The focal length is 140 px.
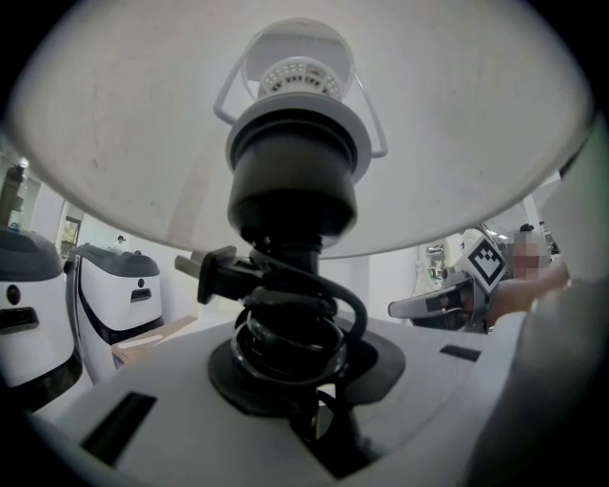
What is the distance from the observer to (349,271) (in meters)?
1.071

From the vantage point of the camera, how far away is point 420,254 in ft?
3.989

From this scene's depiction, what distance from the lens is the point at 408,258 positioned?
1205 mm

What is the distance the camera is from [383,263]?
1.144 meters

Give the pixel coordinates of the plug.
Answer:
[214, 271]

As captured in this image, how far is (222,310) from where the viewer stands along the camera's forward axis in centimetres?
85.5

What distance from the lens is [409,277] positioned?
1.173m

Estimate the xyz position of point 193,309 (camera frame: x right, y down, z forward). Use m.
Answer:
(-0.827, 0.504, 0.865)

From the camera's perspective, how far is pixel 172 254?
3.029ft

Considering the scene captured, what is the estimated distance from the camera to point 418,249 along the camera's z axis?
1.244 meters

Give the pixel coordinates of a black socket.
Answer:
[292,181]
